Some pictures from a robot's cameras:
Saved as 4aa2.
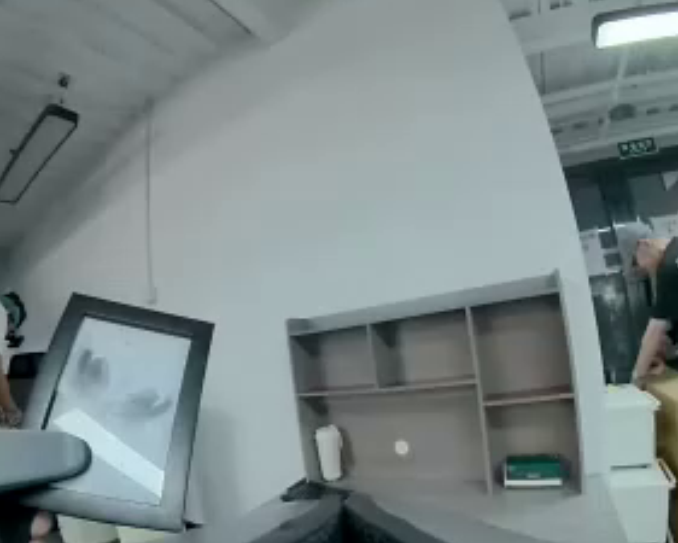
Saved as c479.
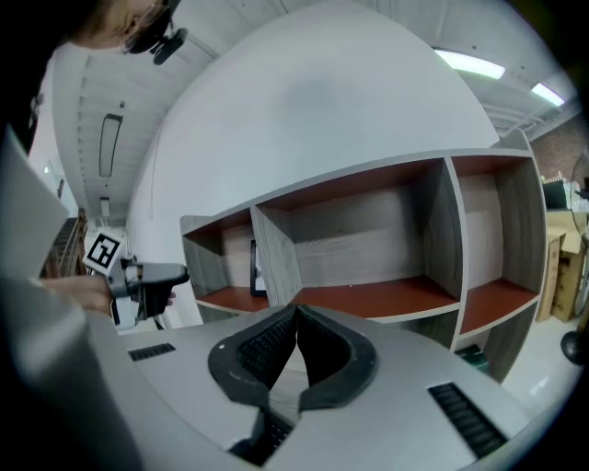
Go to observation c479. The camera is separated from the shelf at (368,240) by 28.3 cm.
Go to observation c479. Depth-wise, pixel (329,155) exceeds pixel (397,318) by 15.4 cm.
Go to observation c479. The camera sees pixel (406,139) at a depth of 23.2 cm.
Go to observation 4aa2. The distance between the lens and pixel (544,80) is 223.4 cm.
